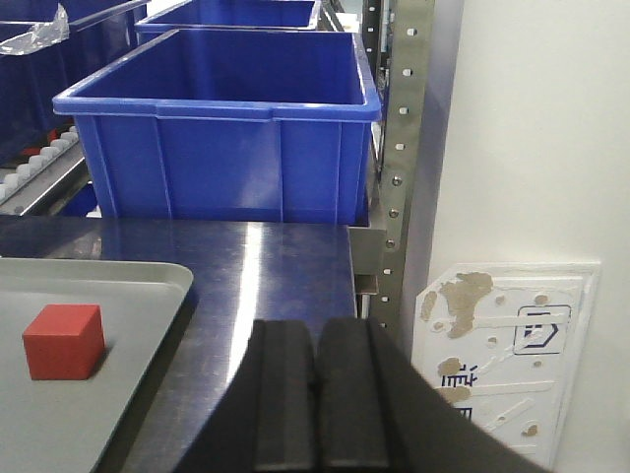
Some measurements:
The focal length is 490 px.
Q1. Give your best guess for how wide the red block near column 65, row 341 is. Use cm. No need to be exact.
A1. 5 cm

